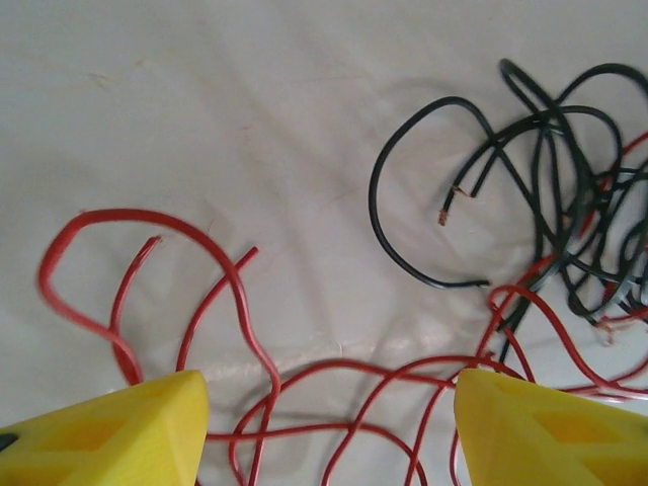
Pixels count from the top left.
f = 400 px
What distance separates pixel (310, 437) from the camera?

Around 7.2 in.

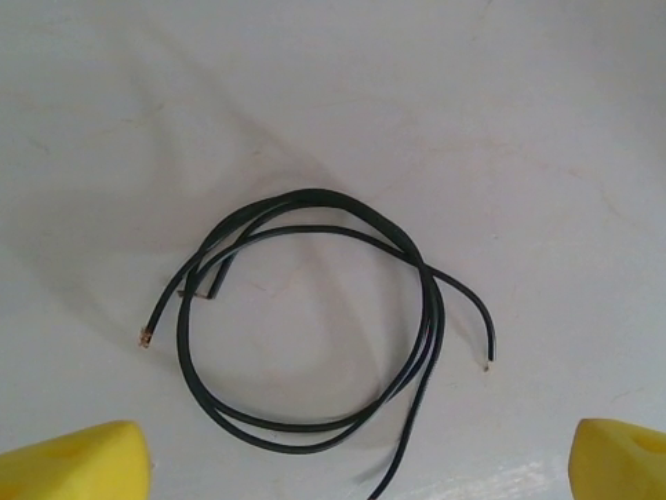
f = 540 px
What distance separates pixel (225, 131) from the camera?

Around 8.9 in.

